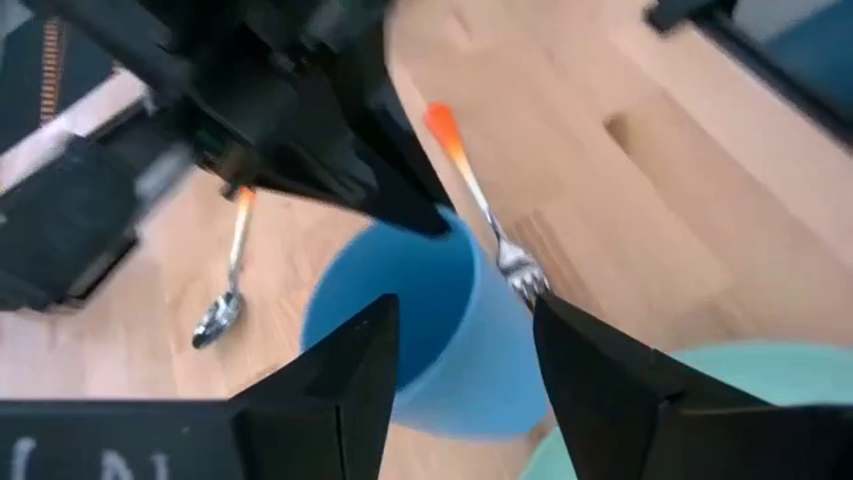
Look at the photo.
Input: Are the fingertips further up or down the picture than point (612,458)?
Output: up
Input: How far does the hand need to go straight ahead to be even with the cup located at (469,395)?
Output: 2.0 cm
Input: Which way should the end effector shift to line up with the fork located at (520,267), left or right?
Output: right
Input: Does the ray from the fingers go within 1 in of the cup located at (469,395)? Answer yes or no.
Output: no
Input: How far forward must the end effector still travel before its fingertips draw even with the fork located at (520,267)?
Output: 15.4 cm
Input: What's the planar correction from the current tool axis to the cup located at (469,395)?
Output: right 0.3 cm / down 4.0 cm
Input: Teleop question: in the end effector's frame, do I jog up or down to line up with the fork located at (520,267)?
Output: down
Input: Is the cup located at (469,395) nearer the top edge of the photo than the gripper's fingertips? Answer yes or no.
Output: no
